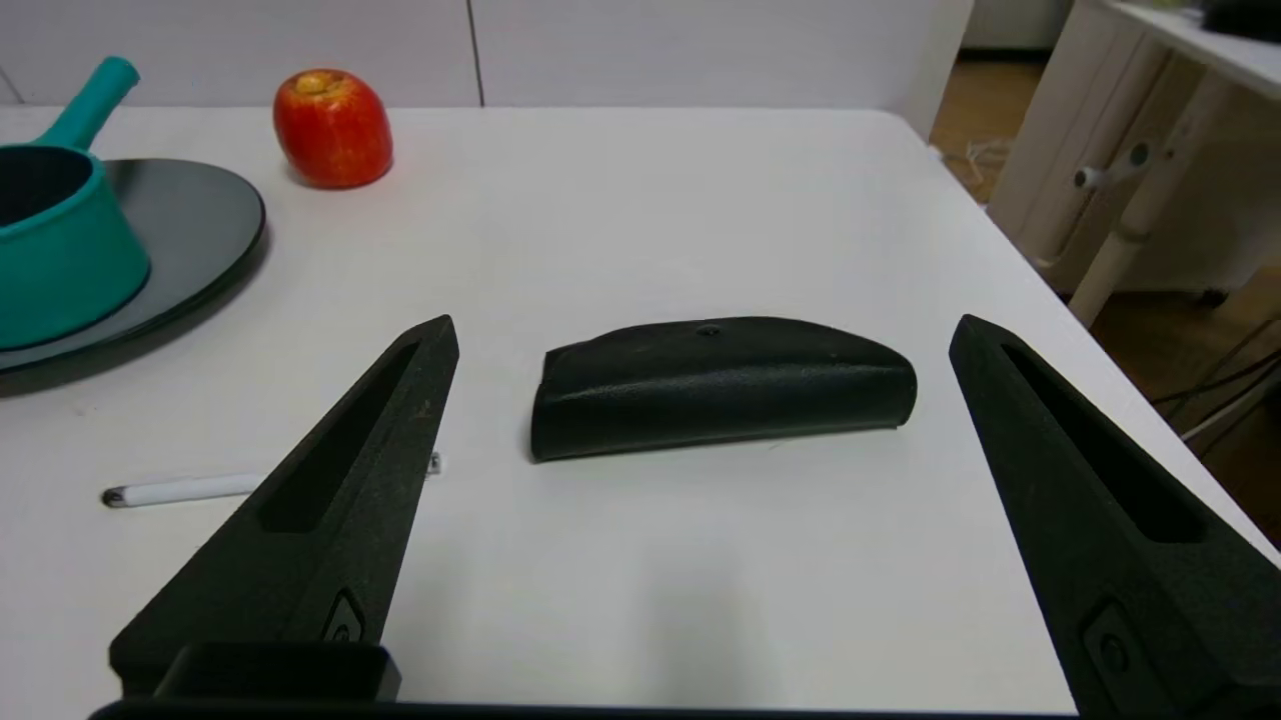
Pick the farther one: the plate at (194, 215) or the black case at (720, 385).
The plate is deeper.
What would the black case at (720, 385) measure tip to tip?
I'd say 172 mm.
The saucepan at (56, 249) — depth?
Maybe 318 mm.
